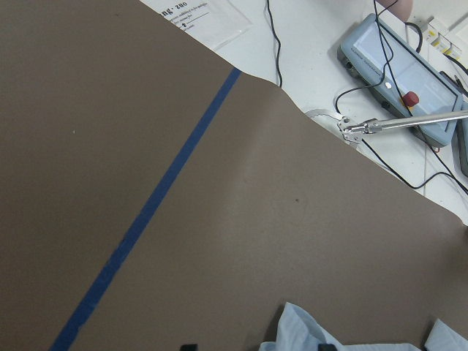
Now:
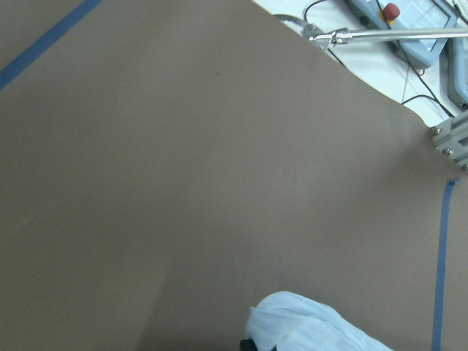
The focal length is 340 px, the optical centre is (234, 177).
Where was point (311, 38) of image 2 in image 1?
[346, 130]
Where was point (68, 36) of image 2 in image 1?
[182, 181]
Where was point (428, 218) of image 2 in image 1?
out of view
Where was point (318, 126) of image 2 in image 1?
[381, 237]
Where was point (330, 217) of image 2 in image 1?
[404, 329]
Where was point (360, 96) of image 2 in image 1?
[408, 201]
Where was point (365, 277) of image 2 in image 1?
out of view
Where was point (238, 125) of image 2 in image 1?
[321, 247]
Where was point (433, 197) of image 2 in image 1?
out of view
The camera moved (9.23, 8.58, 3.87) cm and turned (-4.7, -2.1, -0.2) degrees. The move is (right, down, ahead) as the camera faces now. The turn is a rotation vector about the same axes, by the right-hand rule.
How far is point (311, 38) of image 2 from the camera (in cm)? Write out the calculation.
Match in image 1: (346, 130)
Lens distortion: small
With the camera's turn undone = (346, 130) rotated by (4.7, 2.1, 0.2) degrees = (362, 101)
Shift in y = 101 - 38 = 63 px
Pixels from centre = 101 - 177 = -76 px
Depth = (focal length * move down - pixels from centre * move ahead) / shift = (340 * 8.58 - (-76) * 3.87) / 63 = (2917.2 - (-294.12)) / 63 = 3211.32 / 63 = 51.0 cm
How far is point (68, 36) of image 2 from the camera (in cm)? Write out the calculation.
Match in image 1: (182, 181)
Lens distortion: small
With the camera's turn undone = (182, 181) rotated by (4.7, 2.1, 0.2) degrees = (195, 153)
Shift in x = 195 - 68 = 127 px
Pixels from centre = 195 - 234 = -39 px
Depth = (focal length * move right - pixels from centre * move ahead) / shift = (340 * 9.23 - (-39) * 3.87) / 127 = (3138.2 - (-150.93)) / 127 = 3289.13 / 127 = 25.9 cm
